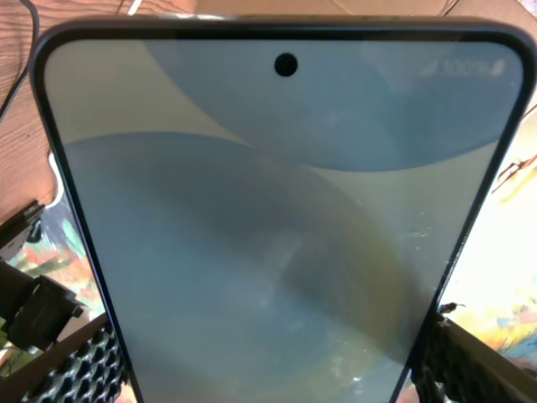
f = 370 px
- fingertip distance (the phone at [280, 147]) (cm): 5.4
